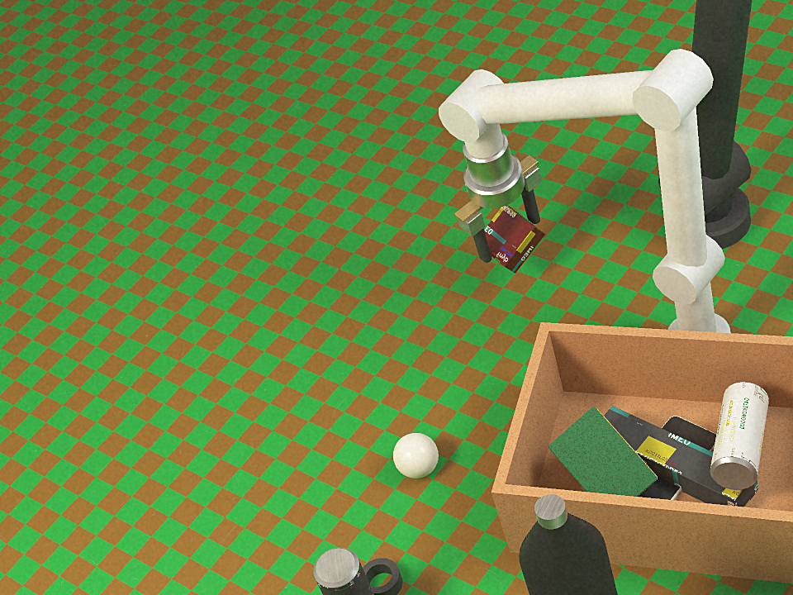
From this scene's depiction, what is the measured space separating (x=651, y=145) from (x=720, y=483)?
66.1 centimetres

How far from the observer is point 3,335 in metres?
2.347

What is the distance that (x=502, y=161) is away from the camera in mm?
1967

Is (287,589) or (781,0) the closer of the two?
(287,589)

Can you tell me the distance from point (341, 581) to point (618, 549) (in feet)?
1.059

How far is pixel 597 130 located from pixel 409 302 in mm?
413

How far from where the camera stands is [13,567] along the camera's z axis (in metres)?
2.035

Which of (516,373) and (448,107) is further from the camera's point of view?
(516,373)

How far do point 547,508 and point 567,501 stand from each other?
0.245 meters

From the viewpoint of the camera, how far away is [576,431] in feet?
6.090

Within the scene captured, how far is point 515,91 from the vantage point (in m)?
1.842

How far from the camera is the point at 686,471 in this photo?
1.847 metres

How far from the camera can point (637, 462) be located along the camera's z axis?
1839mm

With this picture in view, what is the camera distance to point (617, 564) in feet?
5.995

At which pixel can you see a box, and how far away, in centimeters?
(511,238), 210.3 centimeters

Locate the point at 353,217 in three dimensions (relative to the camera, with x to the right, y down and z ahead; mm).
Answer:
(-65, -119, 2348)

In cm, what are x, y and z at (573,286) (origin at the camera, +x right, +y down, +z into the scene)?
(24.2, -1.5, 214.8)
